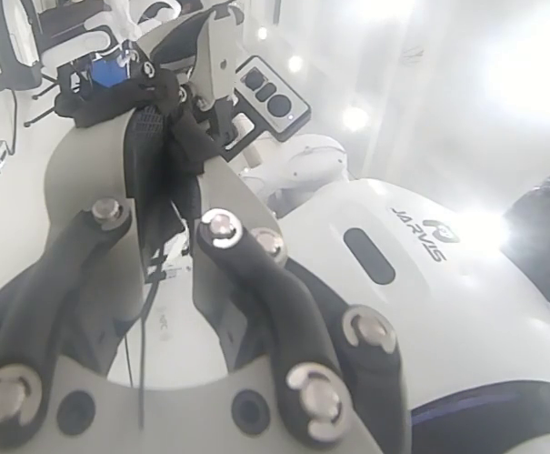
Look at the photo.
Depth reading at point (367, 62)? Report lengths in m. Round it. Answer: Maybe 4.8 m.
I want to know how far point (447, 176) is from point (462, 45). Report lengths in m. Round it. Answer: Roughly 1.3 m.
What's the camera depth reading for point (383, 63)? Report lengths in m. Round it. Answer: Its depth is about 4.6 m.
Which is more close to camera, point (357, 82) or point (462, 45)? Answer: Closer: point (462, 45)
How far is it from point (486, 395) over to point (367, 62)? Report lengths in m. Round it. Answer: Straight line: 4.9 m.
